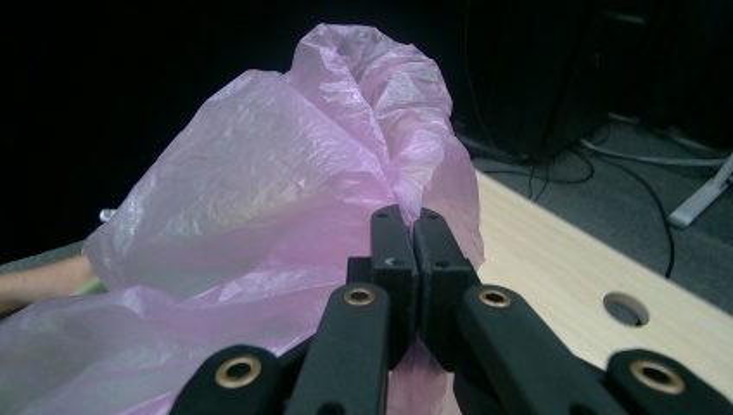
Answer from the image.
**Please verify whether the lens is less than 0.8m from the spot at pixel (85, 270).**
yes

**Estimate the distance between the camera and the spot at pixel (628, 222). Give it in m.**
1.46

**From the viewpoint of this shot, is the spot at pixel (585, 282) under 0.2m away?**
no

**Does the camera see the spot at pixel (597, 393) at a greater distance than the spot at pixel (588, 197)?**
no

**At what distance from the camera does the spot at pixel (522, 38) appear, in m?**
1.44

